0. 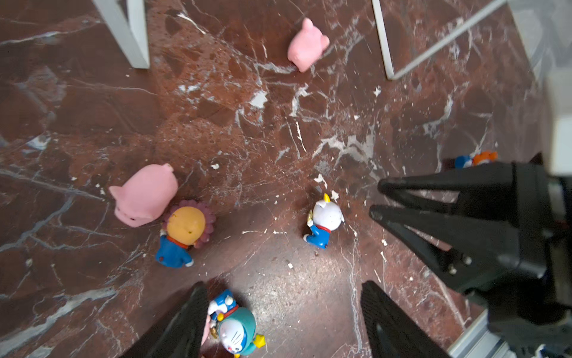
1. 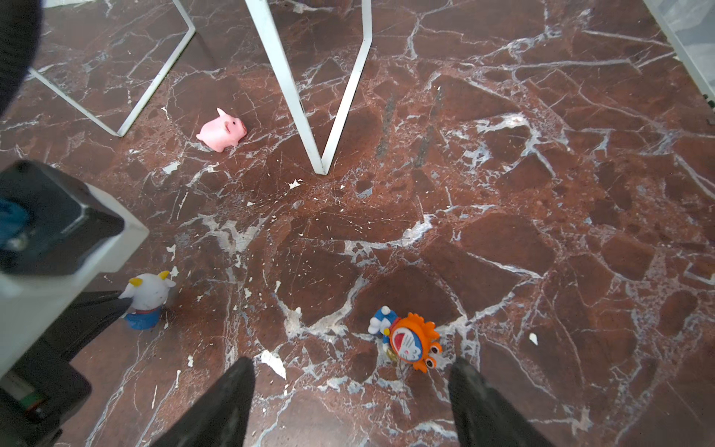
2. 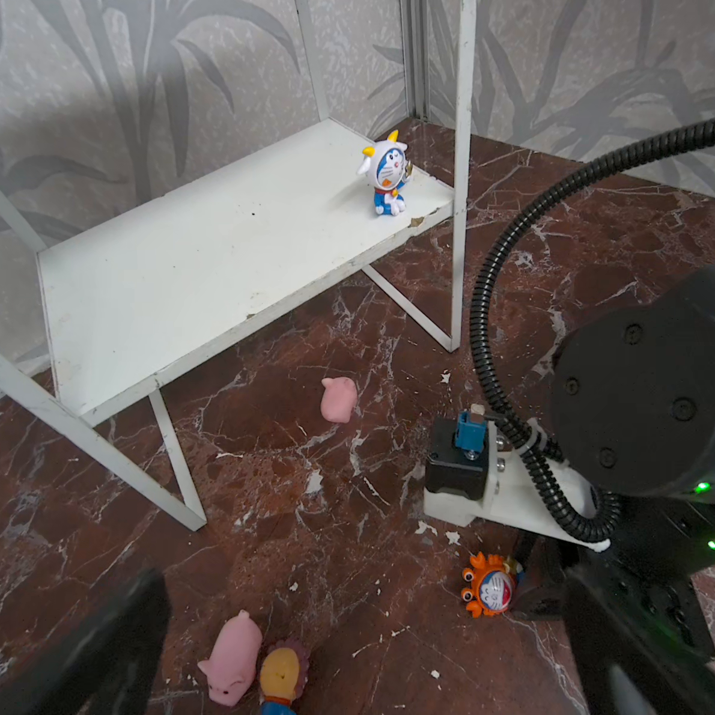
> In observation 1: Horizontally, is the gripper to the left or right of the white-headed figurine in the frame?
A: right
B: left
A: right
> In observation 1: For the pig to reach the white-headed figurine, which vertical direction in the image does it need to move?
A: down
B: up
A: down
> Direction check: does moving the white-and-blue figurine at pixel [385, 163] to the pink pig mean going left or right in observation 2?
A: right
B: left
B: left
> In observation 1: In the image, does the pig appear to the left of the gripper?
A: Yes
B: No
A: Yes
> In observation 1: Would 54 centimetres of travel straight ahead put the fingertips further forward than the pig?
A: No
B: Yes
B: Yes
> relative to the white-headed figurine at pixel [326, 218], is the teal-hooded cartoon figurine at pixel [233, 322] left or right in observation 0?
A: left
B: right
A: left
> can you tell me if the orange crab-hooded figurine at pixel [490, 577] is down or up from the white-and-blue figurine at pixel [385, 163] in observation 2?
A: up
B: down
B: down
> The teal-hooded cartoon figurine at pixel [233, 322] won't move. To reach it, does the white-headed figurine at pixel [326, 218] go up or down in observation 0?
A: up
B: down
B: down
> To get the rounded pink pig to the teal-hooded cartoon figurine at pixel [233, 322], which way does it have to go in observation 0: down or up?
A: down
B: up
A: down
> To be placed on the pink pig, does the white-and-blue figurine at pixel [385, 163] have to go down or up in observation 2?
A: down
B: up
A: down
